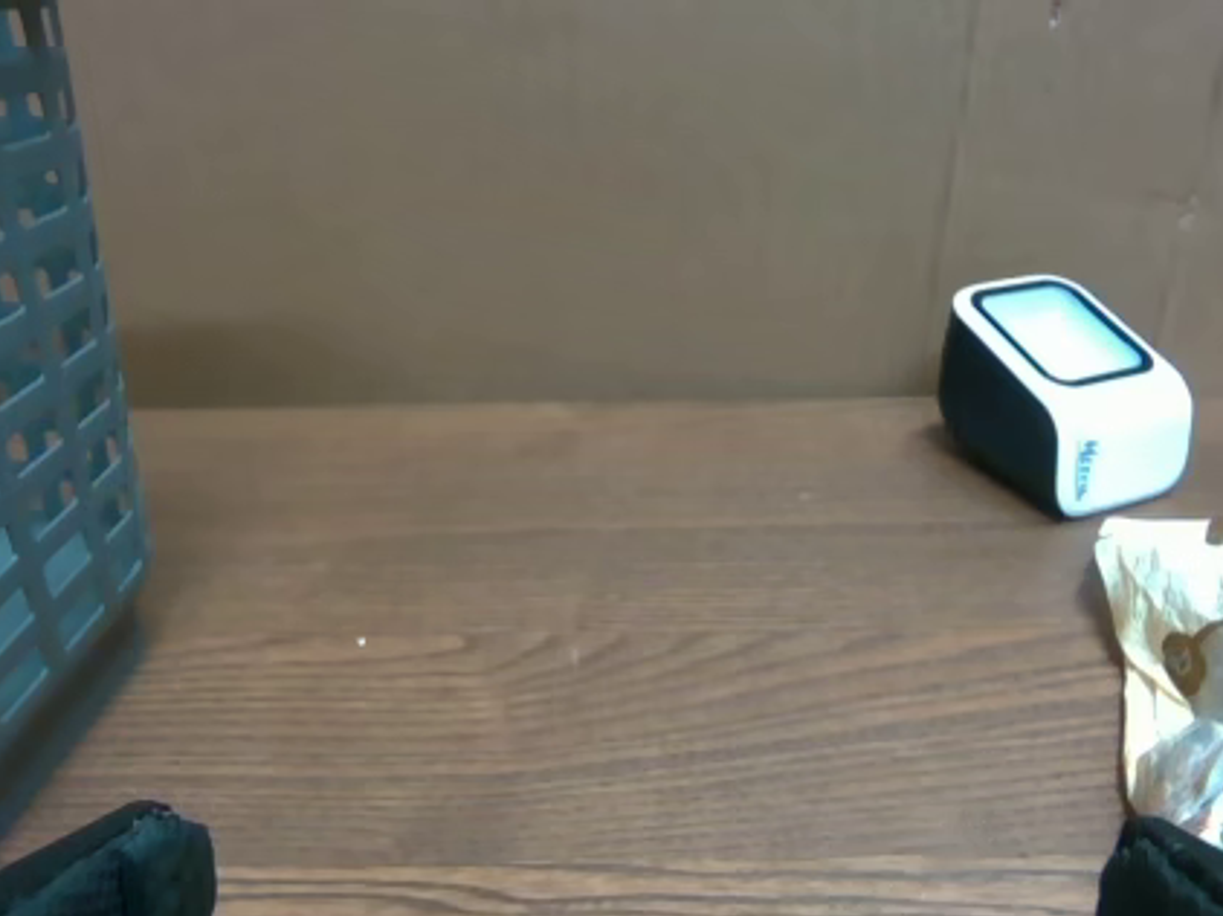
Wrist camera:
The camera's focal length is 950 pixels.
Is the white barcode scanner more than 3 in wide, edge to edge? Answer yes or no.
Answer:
yes
